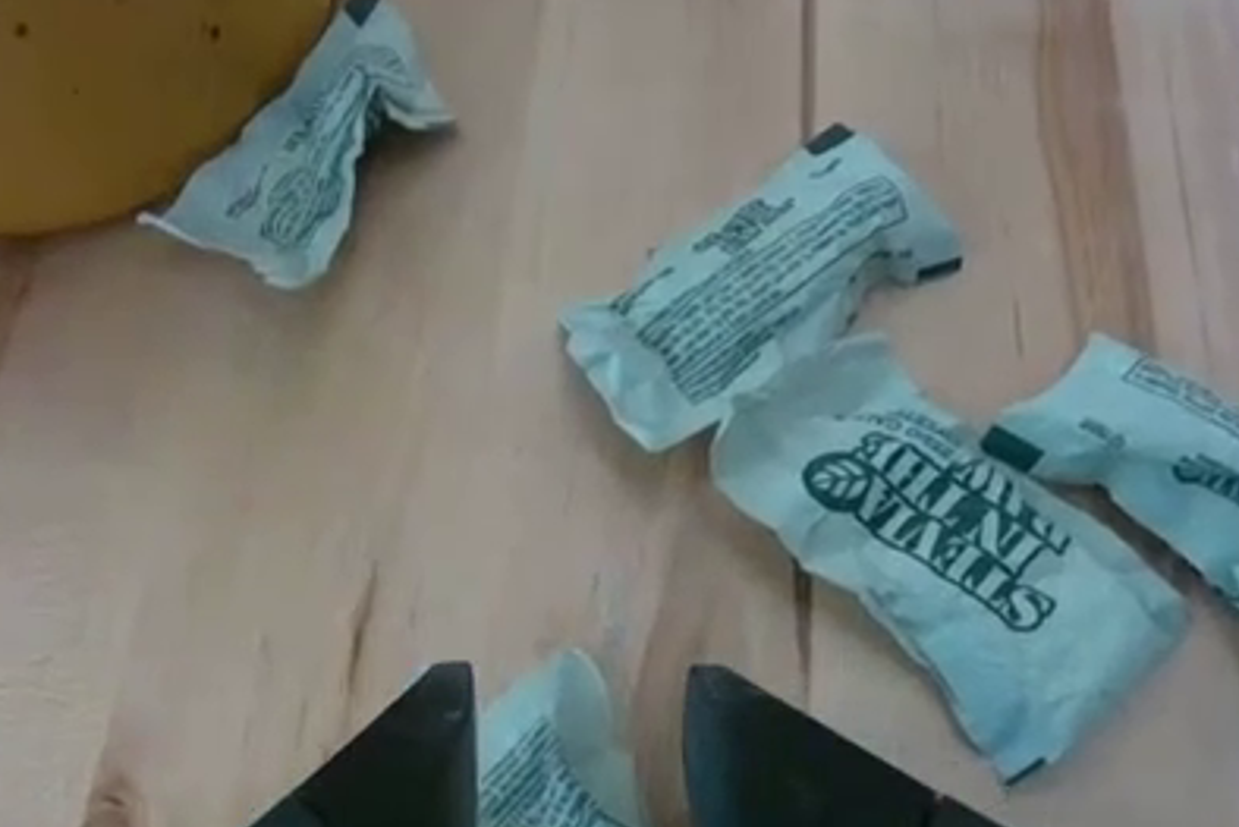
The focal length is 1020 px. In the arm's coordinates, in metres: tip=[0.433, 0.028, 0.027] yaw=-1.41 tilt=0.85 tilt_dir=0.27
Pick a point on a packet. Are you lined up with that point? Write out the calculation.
Packet: at (1007, 589)
Spot straight below the gripper: (588, 738)
Offset right in the image ≈ 0.049 m
Offset up in the image ≈ 0.013 m
Image right, in the arm's axes = (cos(yaw), sin(yaw)) = (cos(-1.41), sin(-1.41)) = (0.160, -0.987)
Image up, in the arm's axes = (-sin(yaw), cos(yaw)) = (0.987, 0.160)
Move = offset right × image right + offset up × image up = 0.049 × (0.160, -0.987) + 0.013 × (0.987, 0.160) = (0.021, -0.046) m
Goal = tip + move = (0.433, 0.028) + (0.021, -0.046) = (0.454, -0.018) m
Length of the move = √(0.021² + (-0.046)²) = 0.051 m
Lined up (within 0.02 m)? 0.051 ≥ 0.02, so no
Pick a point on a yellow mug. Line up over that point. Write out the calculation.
Yellow mug: at (1, 95)
Spot straight below the gripper: (588, 738)
Offset right in the image ≈ -0.074 m
Offset up in the image ≈ 0.082 m
Image right, in the arm's axes = (cos(yaw), sin(yaw)) = (cos(-1.41), sin(-1.41)) = (0.160, -0.987)
Image up, in the arm's axes = (-sin(yaw), cos(yaw)) = (0.987, 0.160)
Move = offset right × image right + offset up × image up = -0.074 × (0.160, -0.987) + 0.082 × (0.987, 0.160) = (0.069, 0.086) m
Goal = tip + move = (0.433, 0.028) + (0.069, 0.086) = (0.502, 0.114) m
Length of the move = √(0.069² + 0.086²) = 0.110 m
Lined up before the move (within 0.02 m)? 0.110 ≥ 0.02, so no
